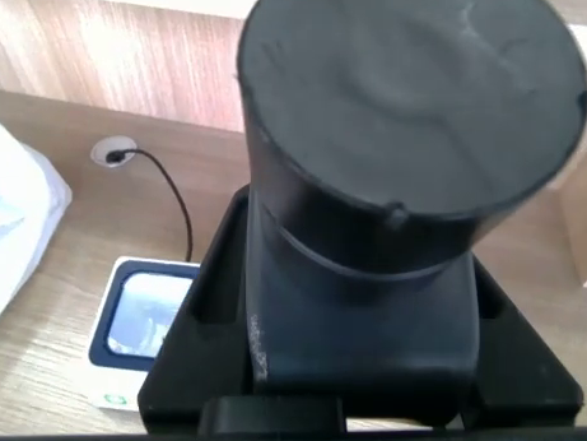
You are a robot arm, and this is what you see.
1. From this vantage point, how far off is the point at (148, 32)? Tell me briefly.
Its depth is about 49.4 cm.
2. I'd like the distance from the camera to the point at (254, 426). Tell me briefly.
I'd estimate 6.2 cm.
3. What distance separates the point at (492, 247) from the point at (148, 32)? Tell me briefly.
Just about 47.8 cm.
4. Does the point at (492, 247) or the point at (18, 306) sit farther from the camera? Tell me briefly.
I think the point at (492, 247).
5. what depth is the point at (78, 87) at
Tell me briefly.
Approximately 58.2 cm.
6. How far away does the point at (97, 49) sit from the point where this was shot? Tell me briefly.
Its depth is about 52.8 cm.
